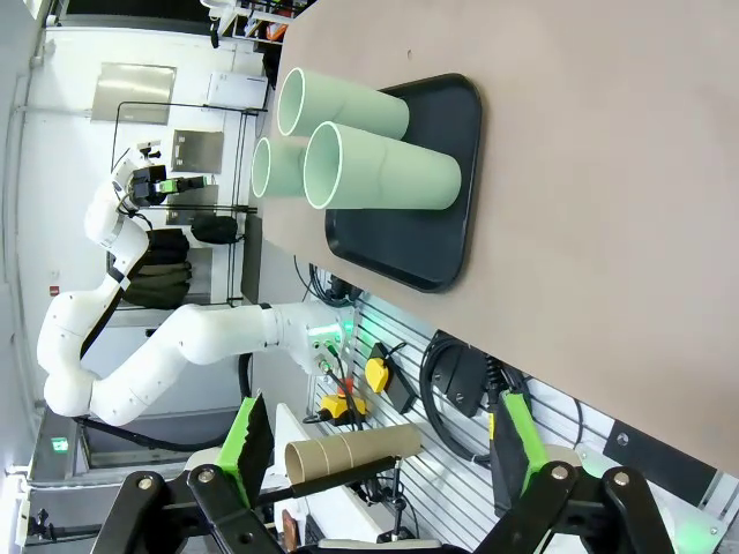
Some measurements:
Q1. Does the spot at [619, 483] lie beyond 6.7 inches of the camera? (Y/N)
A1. N.

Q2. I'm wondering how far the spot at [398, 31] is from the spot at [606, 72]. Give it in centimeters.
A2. Estimated: 35.7 centimeters.

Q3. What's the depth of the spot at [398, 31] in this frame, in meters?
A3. Depth: 0.540 meters.

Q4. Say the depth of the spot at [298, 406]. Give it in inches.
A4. That's 127.9 inches.

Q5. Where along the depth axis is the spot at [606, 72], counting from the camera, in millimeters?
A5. I'd say 291 millimeters.

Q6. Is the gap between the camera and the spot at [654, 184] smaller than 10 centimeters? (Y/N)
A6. N.

